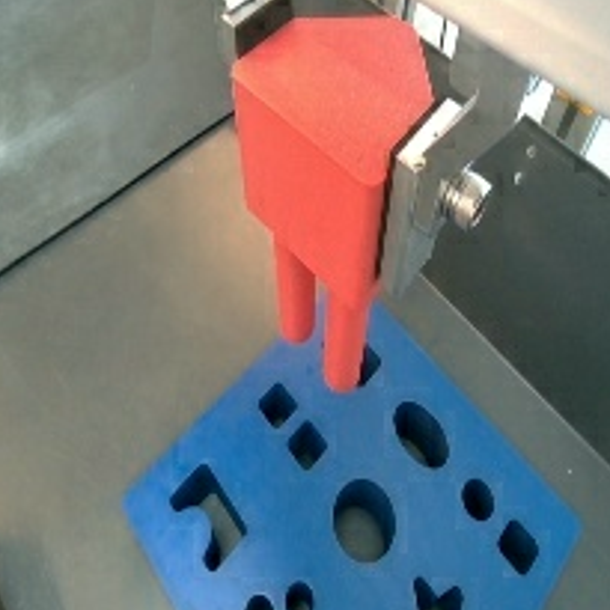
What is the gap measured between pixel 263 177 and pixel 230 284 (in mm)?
332

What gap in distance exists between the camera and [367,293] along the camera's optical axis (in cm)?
13.3

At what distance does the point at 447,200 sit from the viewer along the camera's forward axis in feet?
0.360

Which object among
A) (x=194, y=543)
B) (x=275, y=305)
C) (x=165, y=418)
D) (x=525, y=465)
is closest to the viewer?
(x=194, y=543)

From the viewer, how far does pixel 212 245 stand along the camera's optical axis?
48.4cm

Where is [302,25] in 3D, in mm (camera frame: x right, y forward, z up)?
(-1, 136, 62)

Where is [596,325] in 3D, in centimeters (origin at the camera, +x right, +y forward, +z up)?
(22.6, 35.7, -1.2)

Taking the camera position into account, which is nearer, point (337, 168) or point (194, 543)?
point (337, 168)

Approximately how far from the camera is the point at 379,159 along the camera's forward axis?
4.41 inches

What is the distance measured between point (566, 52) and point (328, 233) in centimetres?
7.1

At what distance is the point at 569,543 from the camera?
0.320 meters

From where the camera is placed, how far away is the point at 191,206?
0.507 metres

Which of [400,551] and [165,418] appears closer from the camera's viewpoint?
[400,551]

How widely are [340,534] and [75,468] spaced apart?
0.219 m

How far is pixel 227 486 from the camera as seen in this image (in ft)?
1.086

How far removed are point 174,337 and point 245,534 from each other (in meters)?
0.171

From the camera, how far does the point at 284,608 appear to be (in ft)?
0.979

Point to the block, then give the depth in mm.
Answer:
[275,551], 312 mm
